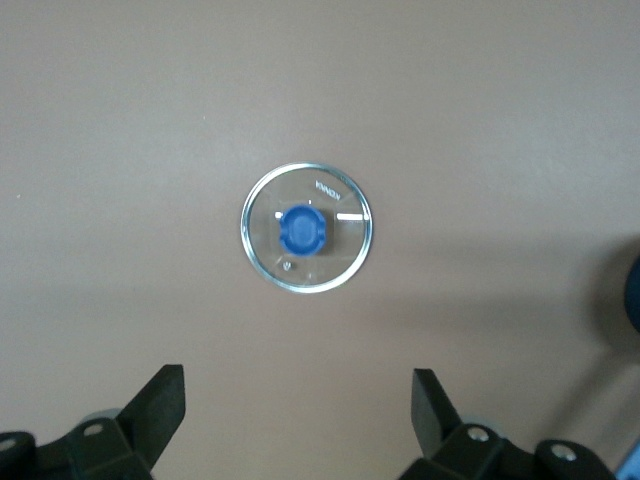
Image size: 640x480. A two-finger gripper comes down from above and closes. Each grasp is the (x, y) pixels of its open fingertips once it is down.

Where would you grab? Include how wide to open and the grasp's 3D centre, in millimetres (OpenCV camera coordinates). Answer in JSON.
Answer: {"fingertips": [[275, 228], [334, 228]], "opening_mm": 75, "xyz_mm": [-24, -20, 492]}

